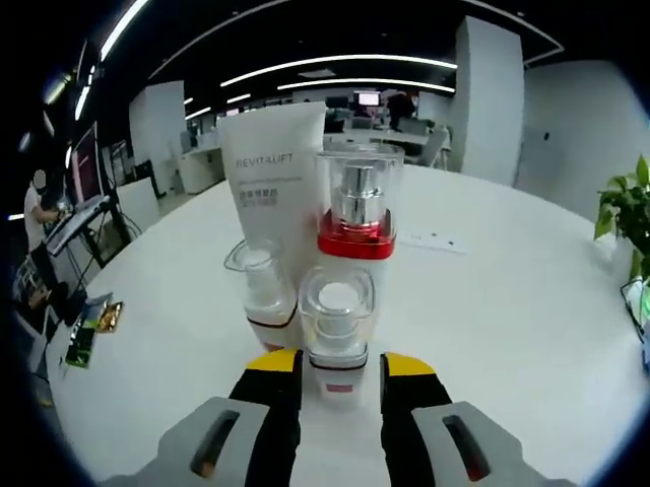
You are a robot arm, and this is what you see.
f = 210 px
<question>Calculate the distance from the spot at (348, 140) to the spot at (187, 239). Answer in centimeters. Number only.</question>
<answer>197.4</answer>
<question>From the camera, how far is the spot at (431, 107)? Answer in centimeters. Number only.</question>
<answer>326.3</answer>
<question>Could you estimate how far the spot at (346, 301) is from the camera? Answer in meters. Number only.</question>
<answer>0.086</answer>
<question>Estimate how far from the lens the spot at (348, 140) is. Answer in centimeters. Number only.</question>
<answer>192.9</answer>
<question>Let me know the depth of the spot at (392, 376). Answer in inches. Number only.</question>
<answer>3.2</answer>
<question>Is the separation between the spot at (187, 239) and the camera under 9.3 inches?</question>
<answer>Nope.</answer>
